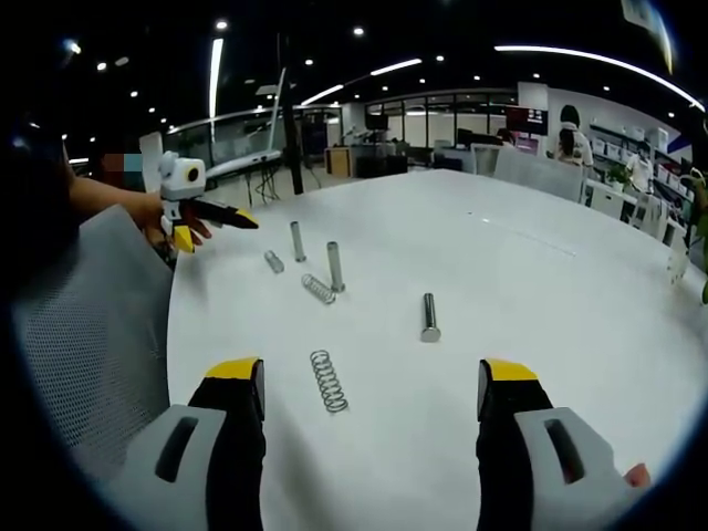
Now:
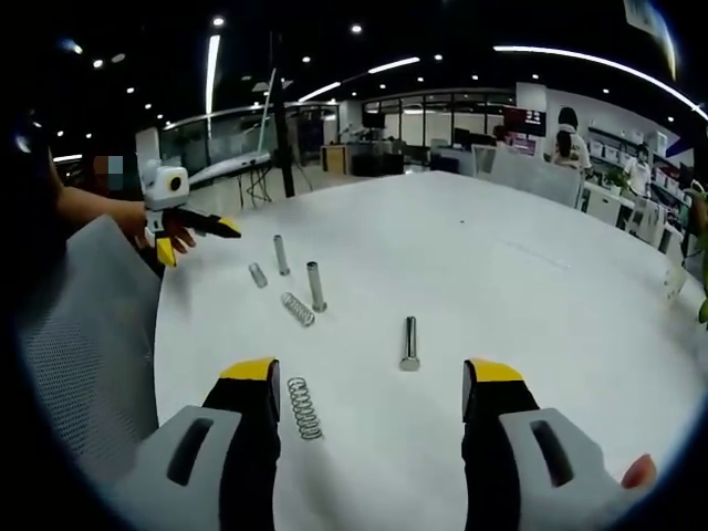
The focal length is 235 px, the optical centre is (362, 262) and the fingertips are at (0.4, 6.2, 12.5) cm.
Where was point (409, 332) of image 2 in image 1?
[427, 307]
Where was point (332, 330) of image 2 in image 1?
[351, 309]
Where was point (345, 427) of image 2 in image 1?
[365, 403]
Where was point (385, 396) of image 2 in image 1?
[407, 367]
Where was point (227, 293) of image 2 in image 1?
[243, 280]
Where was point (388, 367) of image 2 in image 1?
[408, 340]
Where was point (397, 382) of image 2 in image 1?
[417, 353]
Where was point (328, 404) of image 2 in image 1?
[351, 376]
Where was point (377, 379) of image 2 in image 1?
[396, 352]
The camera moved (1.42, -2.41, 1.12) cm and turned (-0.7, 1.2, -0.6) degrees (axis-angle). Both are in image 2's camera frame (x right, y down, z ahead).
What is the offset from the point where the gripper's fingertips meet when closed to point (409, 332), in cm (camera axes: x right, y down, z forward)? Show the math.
In image 1: (427, 307)
Lens distortion: small
With the camera's turn undone = (427, 307) rotated by (0.7, -1.2, 0.6) degrees = (421, 304)
Parallax in y = 304 - 332 = -28 px
Pixels from centre = 304 - 262 = 42 px
Depth = (focal length * move down - pixels from centre * move ahead) / parallax = (235 * (-2.41) - 42 * 1.12) / (-28) = (-566.35 - 47.04) / (-28) = -613.39 / (-28) = 21.9 cm
Right of the camera: about 4.6 cm
Down from the camera: about 6.9 cm
From the fingertips = (right, down, depth) - fingertips = (4.6, 6.9, 21.9) - (0.4, 6.2, 12.5) = (4.2, 0.7, 9.4) cm
Would the fingertips close on that exact spot? no
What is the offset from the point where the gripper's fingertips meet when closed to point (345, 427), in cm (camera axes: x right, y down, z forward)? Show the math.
In image 1: (365, 403)
Lens distortion: too large to triangulate
Depth by eye: about 14.1 cm
Right of the camera: about -1.3 cm
Down from the camera: about 12.1 cm
From the fingertips = (right, down, depth) - fingertips = (-1.3, 12.1, 14.1) - (0.4, 6.2, 12.5) = (-1.7, 5.9, 1.6) cm
Would the fingertips close on that exact spot? no
